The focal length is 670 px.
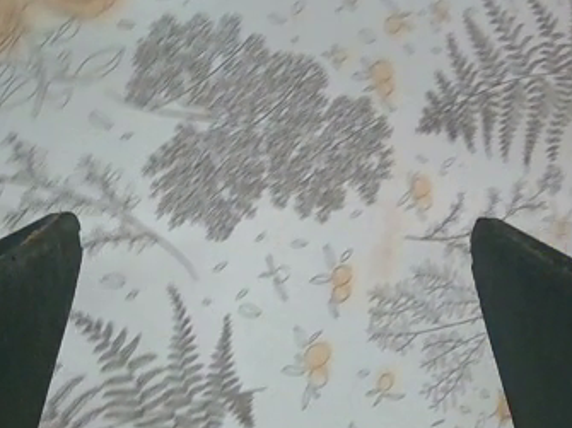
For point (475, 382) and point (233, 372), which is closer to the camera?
point (233, 372)

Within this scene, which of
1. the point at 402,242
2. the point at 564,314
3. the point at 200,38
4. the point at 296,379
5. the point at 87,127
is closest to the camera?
the point at 564,314

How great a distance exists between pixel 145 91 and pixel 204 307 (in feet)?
0.289

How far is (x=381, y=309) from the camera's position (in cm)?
31.8

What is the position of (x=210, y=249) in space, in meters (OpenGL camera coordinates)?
(-0.030, -0.014, -0.270)

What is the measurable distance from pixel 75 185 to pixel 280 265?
9.3 cm

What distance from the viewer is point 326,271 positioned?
0.301 m

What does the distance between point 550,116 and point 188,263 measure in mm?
230

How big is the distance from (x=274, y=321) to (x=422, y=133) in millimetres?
117

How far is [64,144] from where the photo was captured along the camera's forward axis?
23.6cm

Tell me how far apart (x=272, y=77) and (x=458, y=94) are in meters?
0.109

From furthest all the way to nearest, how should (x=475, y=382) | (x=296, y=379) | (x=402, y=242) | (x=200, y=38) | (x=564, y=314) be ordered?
(x=475, y=382), (x=402, y=242), (x=296, y=379), (x=200, y=38), (x=564, y=314)

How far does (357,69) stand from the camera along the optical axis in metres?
0.302

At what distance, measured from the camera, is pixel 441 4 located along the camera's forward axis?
0.326 metres

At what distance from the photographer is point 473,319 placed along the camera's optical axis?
1.151 feet

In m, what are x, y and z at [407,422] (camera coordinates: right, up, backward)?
(0.058, -0.099, -0.331)

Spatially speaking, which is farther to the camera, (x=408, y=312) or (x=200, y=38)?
(x=408, y=312)

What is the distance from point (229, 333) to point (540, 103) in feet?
0.715

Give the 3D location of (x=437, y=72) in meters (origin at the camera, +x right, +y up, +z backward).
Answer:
(0.075, 0.070, -0.327)

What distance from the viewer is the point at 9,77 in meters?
0.225

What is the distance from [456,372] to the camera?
13.64 inches

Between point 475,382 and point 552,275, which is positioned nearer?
point 552,275

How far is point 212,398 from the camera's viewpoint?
27.5 centimetres
